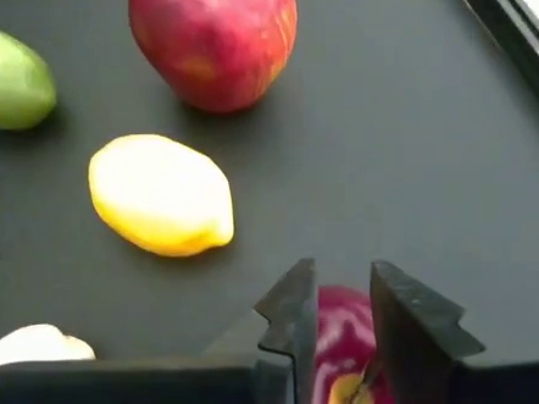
Operator: To get my fingers lined up with the dark red apple at column 212, row 32, which way and how far do I move sideways? I need it in centimetres. Digits only. Count right as positive.
Robot: -5.0
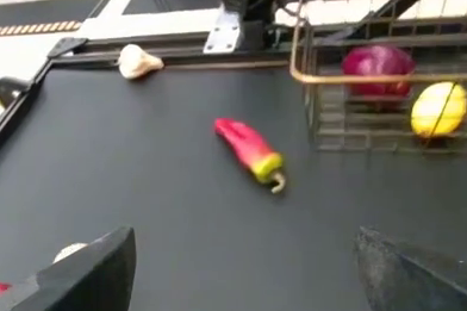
Operator: To get my fingers lined up with the yellow lemon at column 439, row 110, which way and how far do I move sideways? I need it in centimetres. Digits only. Count right as positive.
Robot: +23.0
